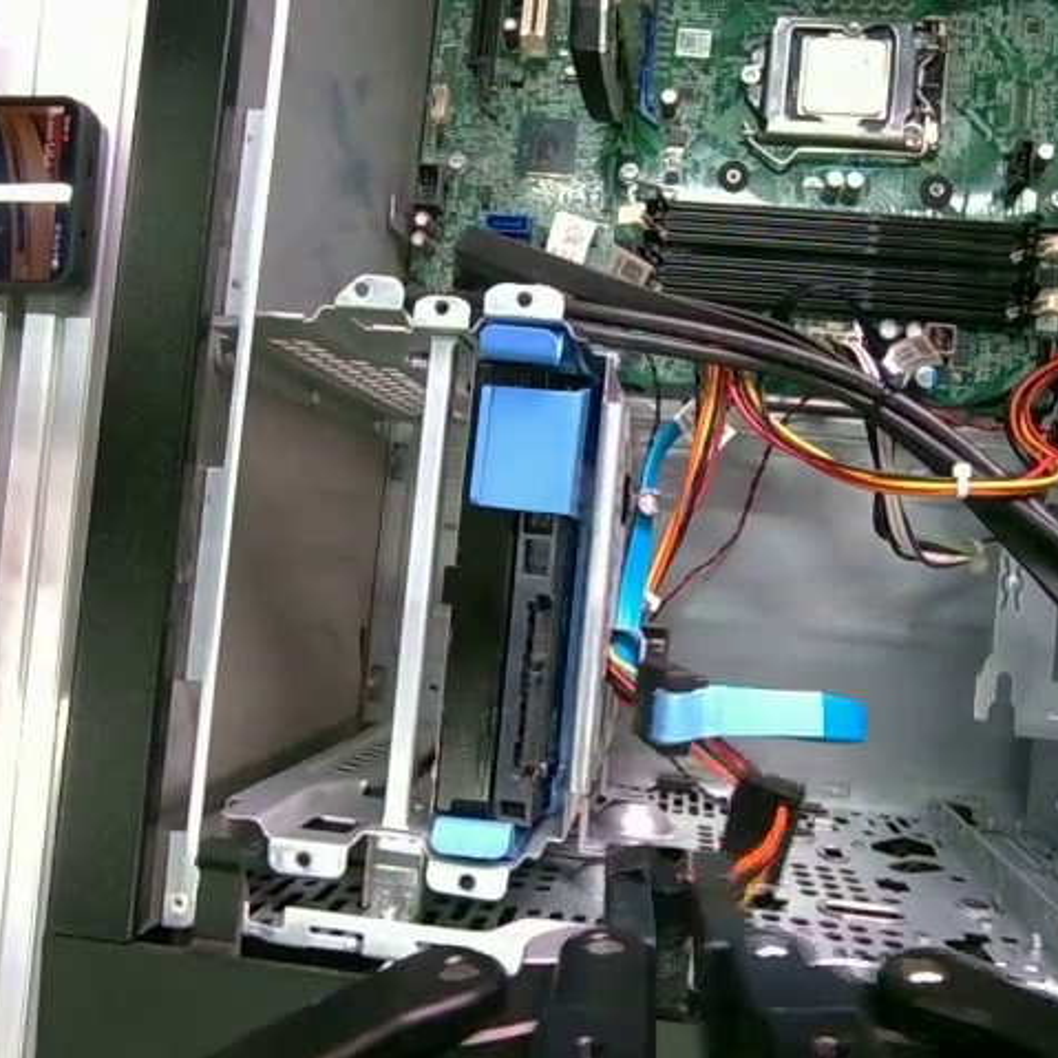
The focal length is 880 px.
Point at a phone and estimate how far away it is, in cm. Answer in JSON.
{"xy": [5, 166], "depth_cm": 35.1}
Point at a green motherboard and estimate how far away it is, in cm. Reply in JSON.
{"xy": [515, 142], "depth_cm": 33.1}
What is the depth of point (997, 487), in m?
0.230
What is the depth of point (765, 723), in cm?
15.1
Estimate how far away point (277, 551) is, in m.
0.254
